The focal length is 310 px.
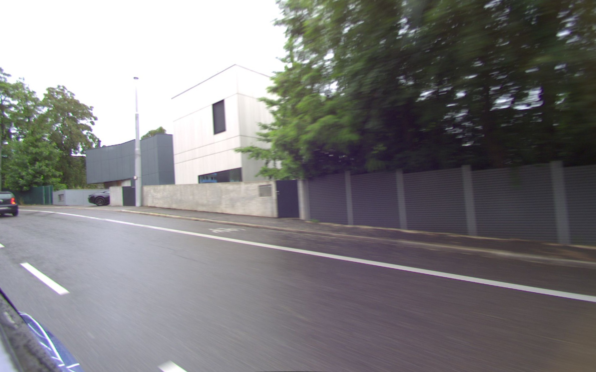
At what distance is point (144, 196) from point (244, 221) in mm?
11471

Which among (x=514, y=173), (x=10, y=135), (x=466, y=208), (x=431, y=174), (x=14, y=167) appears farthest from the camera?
(x=10, y=135)

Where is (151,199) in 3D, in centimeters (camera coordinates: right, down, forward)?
(-897, 92, 1964)

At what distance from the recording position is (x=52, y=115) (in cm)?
4133

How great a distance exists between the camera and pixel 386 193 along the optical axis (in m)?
9.61

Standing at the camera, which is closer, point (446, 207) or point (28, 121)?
point (446, 207)

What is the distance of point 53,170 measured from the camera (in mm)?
36295

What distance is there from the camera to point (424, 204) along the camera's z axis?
8.80 m

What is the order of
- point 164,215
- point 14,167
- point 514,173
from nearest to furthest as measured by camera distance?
point 514,173 < point 164,215 < point 14,167

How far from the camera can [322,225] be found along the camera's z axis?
10.3 m

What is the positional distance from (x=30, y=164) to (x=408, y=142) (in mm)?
37804

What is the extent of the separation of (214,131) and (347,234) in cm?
1198

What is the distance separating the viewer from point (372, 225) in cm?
981

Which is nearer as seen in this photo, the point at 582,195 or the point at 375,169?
the point at 582,195

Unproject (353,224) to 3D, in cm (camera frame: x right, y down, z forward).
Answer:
(200, 128, 1034)

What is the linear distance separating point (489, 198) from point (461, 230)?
1.05 m

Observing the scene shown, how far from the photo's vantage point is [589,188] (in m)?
6.60

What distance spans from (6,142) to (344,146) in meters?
42.5

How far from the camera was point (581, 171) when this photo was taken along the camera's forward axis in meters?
6.67

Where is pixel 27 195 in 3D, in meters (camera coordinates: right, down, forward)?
(-26.85, 1.05, 31.30)

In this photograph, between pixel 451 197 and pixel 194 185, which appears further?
pixel 194 185

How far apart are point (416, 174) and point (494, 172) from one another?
194 centimetres

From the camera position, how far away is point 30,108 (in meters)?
36.6
